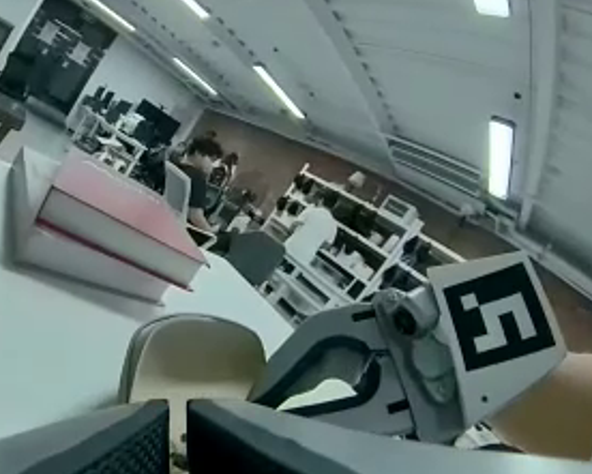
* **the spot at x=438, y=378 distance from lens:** 20 centimetres.
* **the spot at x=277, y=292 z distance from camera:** 354 centimetres.
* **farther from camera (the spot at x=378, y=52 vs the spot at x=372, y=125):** The spot at x=372, y=125.
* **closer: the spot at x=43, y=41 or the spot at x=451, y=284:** The spot at x=451, y=284.
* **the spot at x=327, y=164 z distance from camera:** 493 centimetres.
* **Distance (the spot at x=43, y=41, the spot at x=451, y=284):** 563 centimetres.
